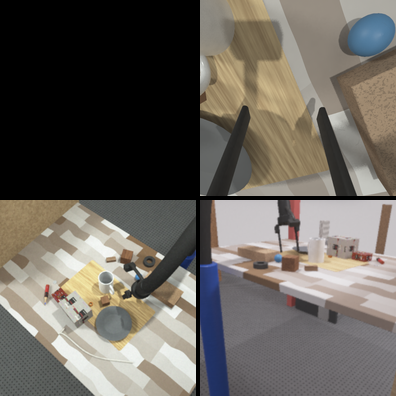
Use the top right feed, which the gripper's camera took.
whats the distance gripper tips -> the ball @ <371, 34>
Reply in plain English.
Measured at the fingertips, my distance to the ball @ <371, 34> is 11 cm.
